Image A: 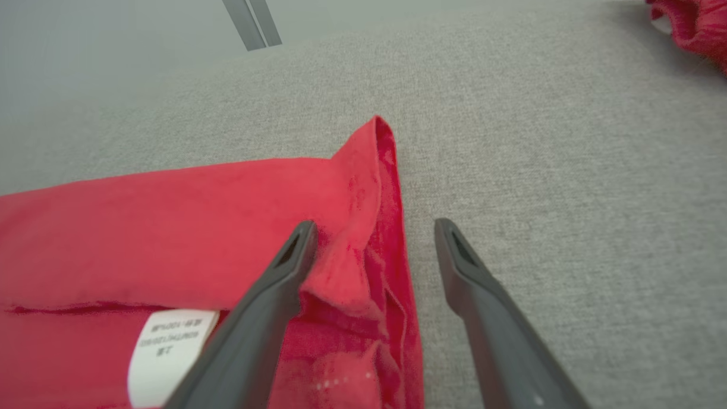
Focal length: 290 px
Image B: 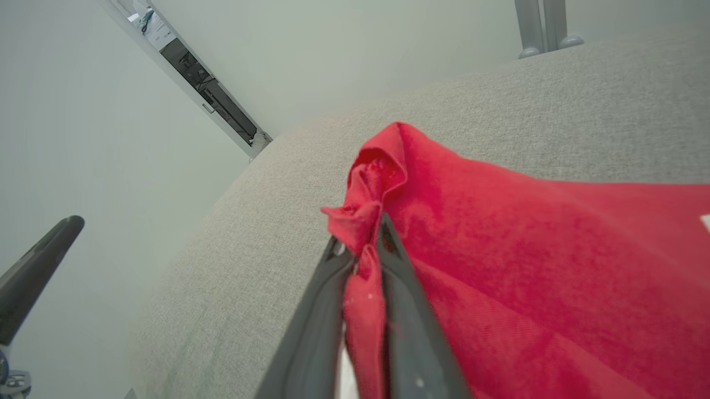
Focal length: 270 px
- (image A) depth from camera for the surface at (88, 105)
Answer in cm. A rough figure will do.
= 29
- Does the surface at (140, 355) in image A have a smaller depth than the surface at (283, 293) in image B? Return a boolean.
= true
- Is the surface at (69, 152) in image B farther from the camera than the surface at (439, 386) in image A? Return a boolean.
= true
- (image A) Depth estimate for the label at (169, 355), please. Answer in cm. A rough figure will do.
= 9
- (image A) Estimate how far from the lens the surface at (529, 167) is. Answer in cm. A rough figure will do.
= 13
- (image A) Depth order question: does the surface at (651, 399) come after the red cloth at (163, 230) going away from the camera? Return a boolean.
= false
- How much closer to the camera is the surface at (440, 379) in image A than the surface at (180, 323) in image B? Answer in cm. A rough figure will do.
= 21
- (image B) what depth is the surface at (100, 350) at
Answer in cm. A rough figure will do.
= 61
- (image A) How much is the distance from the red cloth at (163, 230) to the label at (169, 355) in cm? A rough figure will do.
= 6
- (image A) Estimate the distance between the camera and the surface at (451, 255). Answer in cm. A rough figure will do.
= 9
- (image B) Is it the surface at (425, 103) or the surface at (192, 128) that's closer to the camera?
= surface at (425, 103)
